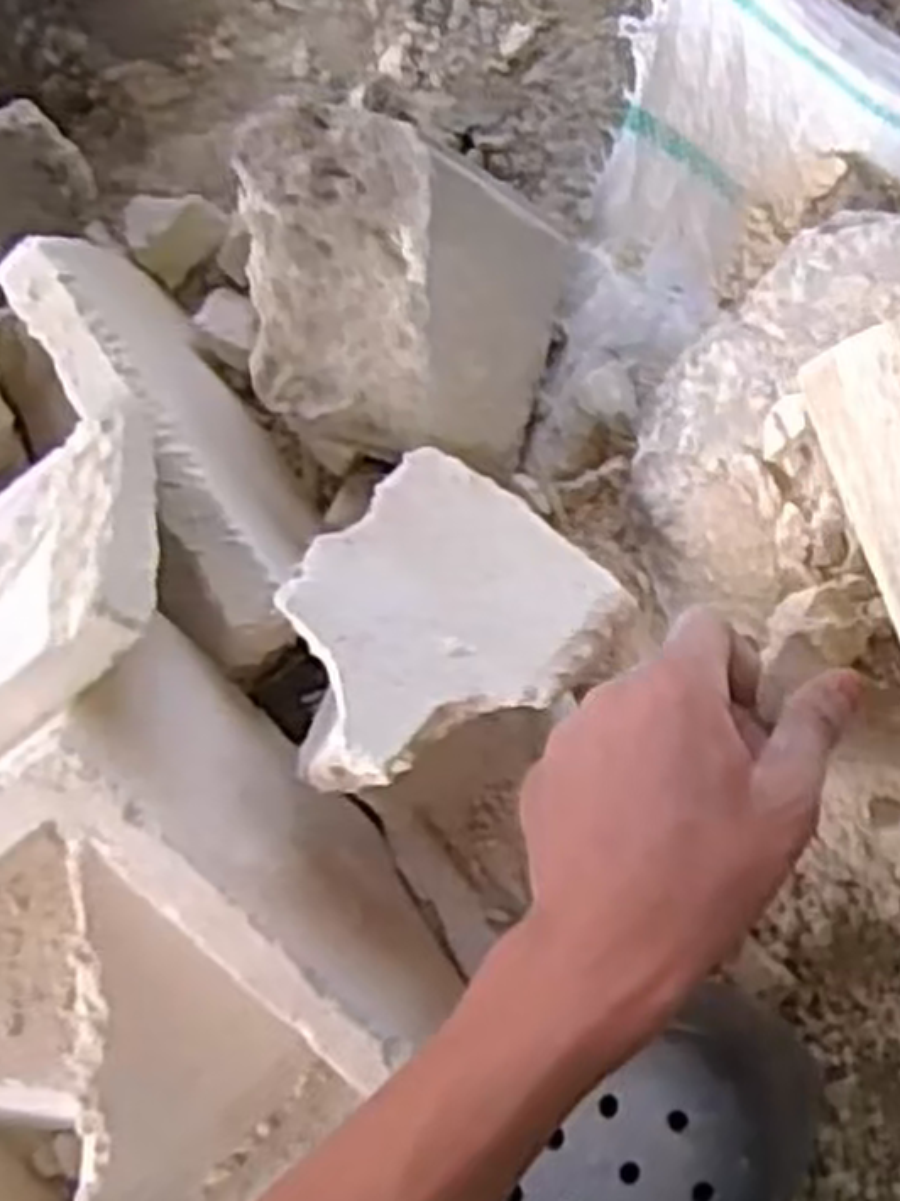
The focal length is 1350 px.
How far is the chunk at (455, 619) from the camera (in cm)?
46.5
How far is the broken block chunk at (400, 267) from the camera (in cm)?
49.6
